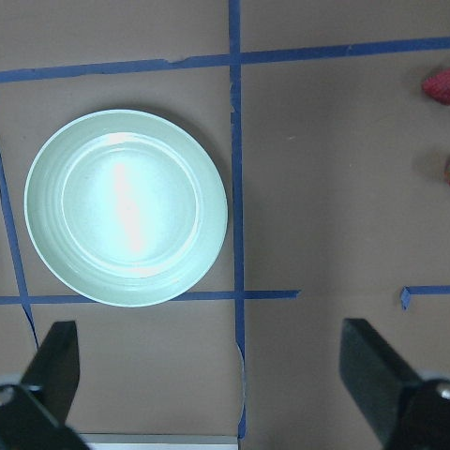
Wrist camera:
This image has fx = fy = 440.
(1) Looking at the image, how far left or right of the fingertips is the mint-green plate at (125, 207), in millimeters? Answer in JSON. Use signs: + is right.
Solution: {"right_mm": -70}
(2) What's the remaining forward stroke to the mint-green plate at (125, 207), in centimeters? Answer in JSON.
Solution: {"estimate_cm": 28.2}
